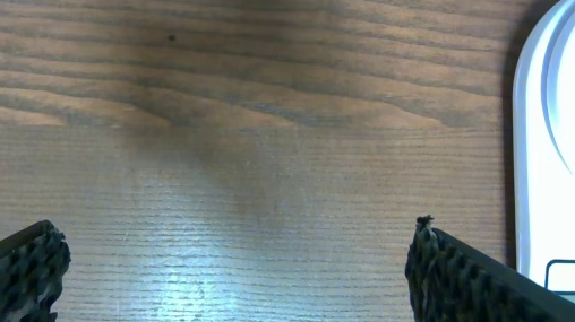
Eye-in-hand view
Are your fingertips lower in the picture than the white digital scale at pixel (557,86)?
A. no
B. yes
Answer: B
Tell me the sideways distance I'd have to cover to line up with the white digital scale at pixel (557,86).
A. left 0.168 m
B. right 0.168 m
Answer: B
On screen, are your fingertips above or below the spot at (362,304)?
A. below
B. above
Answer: B
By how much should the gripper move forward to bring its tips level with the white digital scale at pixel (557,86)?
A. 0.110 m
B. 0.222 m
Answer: A
